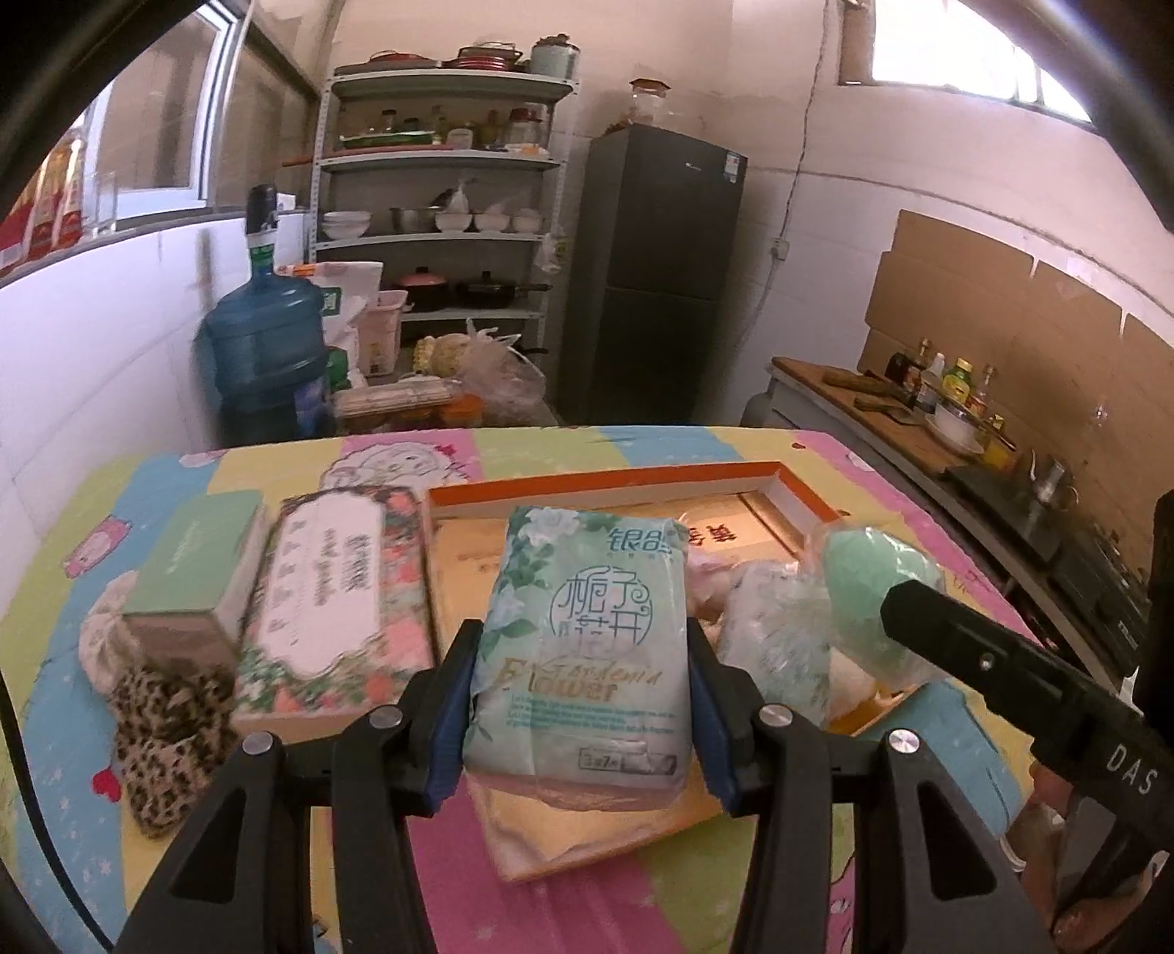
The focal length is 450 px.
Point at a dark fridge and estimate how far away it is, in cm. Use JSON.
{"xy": [658, 213], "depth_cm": 148.4}
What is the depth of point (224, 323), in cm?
59.5
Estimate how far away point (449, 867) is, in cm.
13.3
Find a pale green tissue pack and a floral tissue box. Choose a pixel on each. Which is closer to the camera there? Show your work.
Pale green tissue pack: at (580, 674), depth ≈ 9.5 cm
Floral tissue box: at (336, 634), depth ≈ 15.1 cm
Compare the depths: 9.5 < 15.1
Closer to the camera: pale green tissue pack
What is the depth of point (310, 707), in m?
0.126
